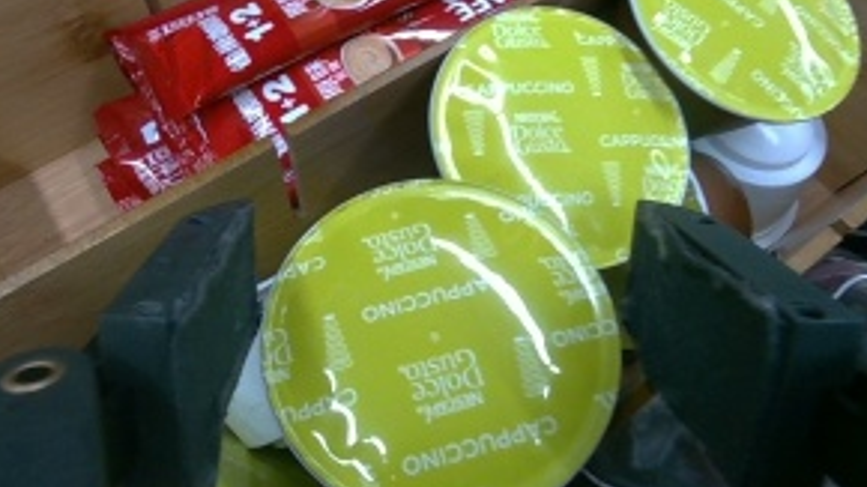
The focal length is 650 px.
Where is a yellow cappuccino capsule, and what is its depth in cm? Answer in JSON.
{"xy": [440, 327], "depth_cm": 9.5}
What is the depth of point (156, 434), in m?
0.07
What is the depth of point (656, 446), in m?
0.11
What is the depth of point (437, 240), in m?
0.10
